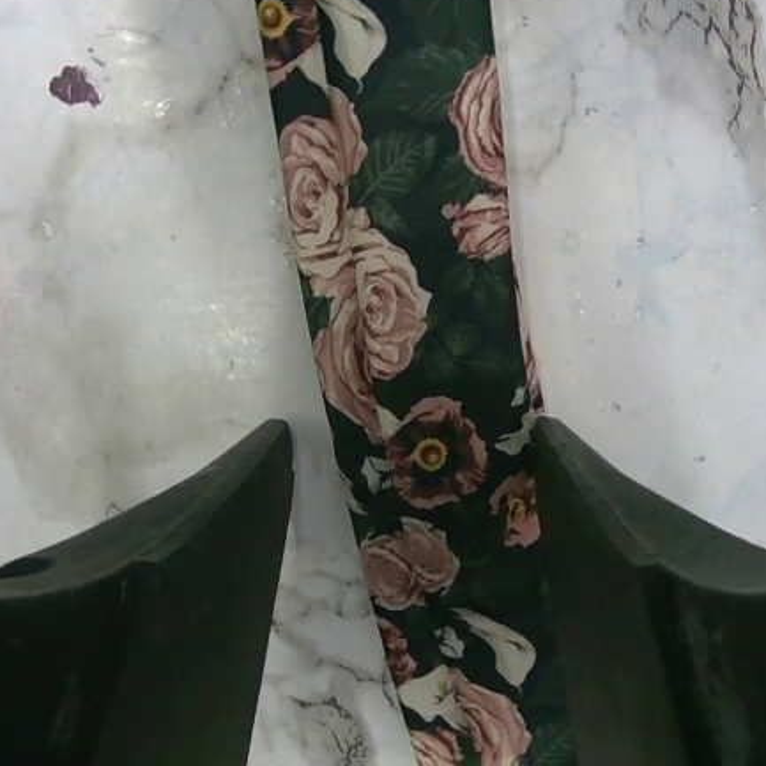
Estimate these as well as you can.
- how far till the fingertips are even with the fabric seen at (x=374, y=4)
Answer in m. Tell me briefly.
- About 0.052 meters along the axis.
- Verify: TCP axis passes within 0.031 meters of the fabric seen at (x=374, y=4). True or false?
- false
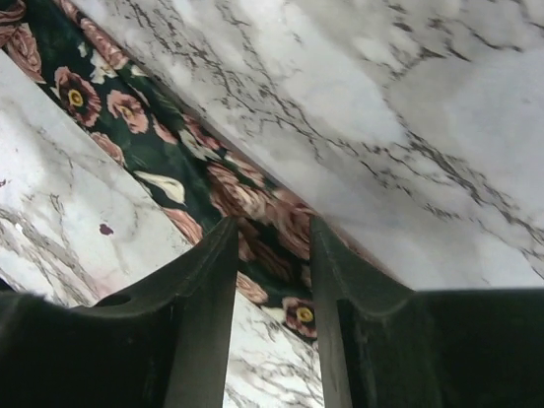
- how far till the fingertips are even with the fabric seen at (x=201, y=183)
Answer in m. Tell me briefly.
- About 0.021 meters along the axis.
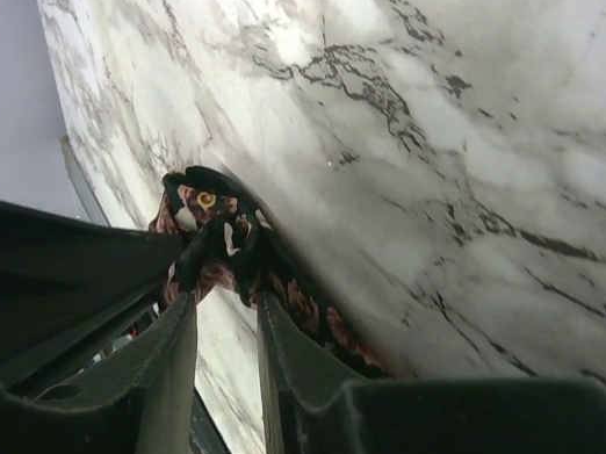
- how far till the fingertips are even with the fabric seen at (x=235, y=252)
Answer in m. Tell me briefly.
- About 0.023 meters along the axis.
